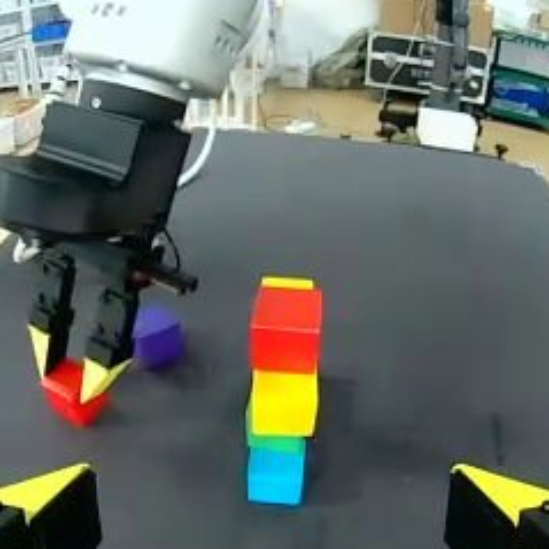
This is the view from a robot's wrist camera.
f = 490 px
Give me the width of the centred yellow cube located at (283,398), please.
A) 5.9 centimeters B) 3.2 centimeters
B)
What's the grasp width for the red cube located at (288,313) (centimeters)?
3.0 centimeters
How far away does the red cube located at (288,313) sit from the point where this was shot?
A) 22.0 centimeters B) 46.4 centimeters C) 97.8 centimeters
A)
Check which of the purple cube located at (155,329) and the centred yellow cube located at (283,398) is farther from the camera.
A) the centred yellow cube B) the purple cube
B)
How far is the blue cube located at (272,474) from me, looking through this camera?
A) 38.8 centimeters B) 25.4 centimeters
B)
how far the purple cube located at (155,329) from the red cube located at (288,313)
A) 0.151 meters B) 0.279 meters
A)
